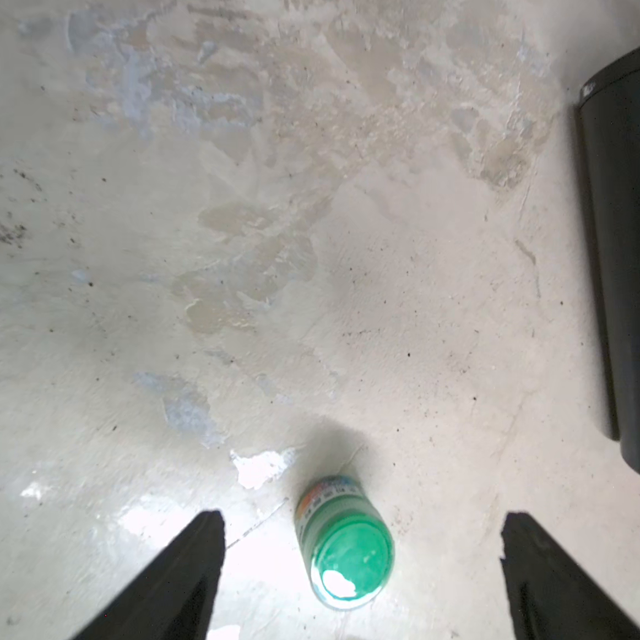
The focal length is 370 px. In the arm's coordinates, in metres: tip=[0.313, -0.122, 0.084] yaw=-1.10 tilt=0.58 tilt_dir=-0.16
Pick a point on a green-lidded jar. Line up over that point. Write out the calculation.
Green-lidded jar: at (342, 531)
Where the gripper would land: (311, 445)
Gap right in the image ≈ 0.003 m
Gap up in the image ≈ -0.020 m
Image right, in the arm's axes = (cos(yaw), sin(yaw)) = (cos(-1.10), sin(-1.10)) = (0.454, -0.891)
Image up, in the arm's axes = (-sin(yaw), cos(yaw)) = (0.891, 0.454)
Move = gap right * image right + gap up * image up = 0.003 * (0.454, -0.891) + (-0.020) * (0.891, 0.454) = (-0.016, -0.012) m
Target = tip + move = (0.313, -0.122) + (-0.016, -0.012) = (0.297, -0.134) m
Length of the move = sqrt((-0.016)^2 + (-0.012)^2) = 0.02000 m
Lined up already (within 0.02 m)? 0.02000 >= 0.02, so no
